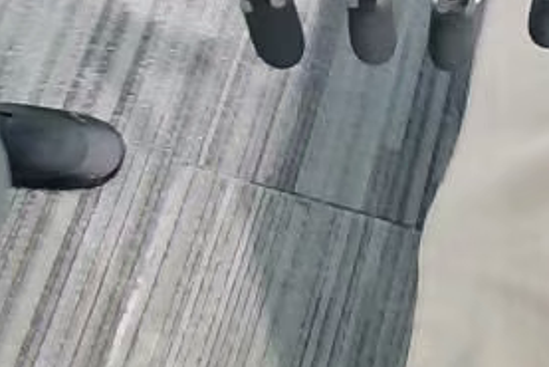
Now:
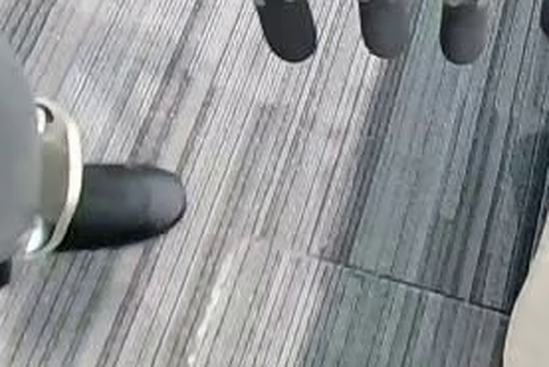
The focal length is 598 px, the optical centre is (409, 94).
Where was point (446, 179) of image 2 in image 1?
[392, 110]
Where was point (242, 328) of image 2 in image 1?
[189, 251]
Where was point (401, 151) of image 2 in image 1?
[345, 83]
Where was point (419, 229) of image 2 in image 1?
[364, 157]
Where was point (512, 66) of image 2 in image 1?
hidden
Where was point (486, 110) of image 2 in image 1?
hidden
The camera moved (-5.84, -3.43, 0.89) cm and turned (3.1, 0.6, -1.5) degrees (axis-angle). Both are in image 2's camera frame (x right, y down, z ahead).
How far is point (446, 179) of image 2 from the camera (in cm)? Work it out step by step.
Same point in image 1: (392, 110)
Lens distortion: small
Without the rotation = (392, 110) rotated by (-3.1, -0.6, 1.5) degrees = (385, 142)
Parallax in x = 385 - 446 = -61 px
Pixels from centre = 385 - 409 = -24 px
Depth = (focal length · move right - pixels from centre · move ahead) / parallax = (598 · (-5.84) - (-24) · 0.89) / (-61) = (-3492.32 - (-21.36)) / (-61) = -3470.96 / (-61) = 56.9 cm
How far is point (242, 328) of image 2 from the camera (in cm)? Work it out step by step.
Same point in image 1: (189, 251)
Lens distortion: small
Without the rotation = (189, 251) rotated by (-3.1, -0.6, 1.5) degrees = (174, 281)
Parallax in x = 174 - 242 = -68 px
Pixels from centre = 174 - 409 = -235 px
Depth = (focal length · move right - pixels from centre · move ahead) / parallax = (598 · (-5.84) - (-235) · 0.89) / (-68) = (-3492.32 - (-209.15)) / (-68) = -3283.17 / (-68) = 48.3 cm
